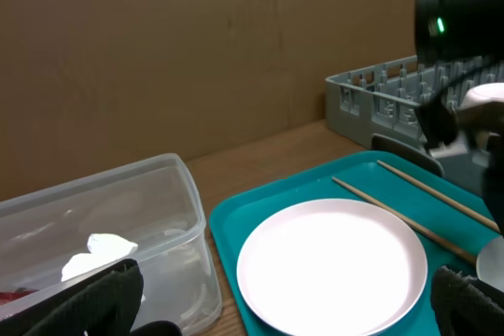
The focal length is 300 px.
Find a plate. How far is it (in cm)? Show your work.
Position in the image: (334, 270)
Edge pixels: (237, 267), (426, 267)
Span in pixels = 426 - 237 = 189 px
Real span ≈ 18.2 cm
Distance = focal length · real span / span in pixels = 300 · 18.2 / 189 = 28.9 cm
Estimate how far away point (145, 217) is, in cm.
39.0
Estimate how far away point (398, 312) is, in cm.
25.3
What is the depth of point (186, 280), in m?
0.248
